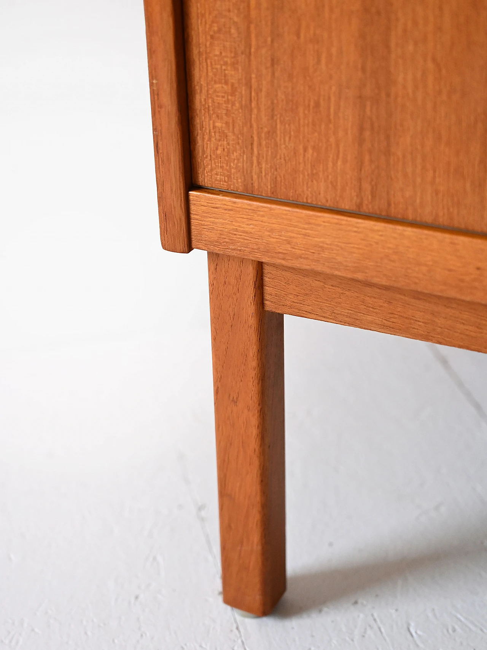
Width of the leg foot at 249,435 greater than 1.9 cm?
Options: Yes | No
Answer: Yes
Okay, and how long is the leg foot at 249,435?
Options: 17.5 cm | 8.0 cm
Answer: 17.5 cm
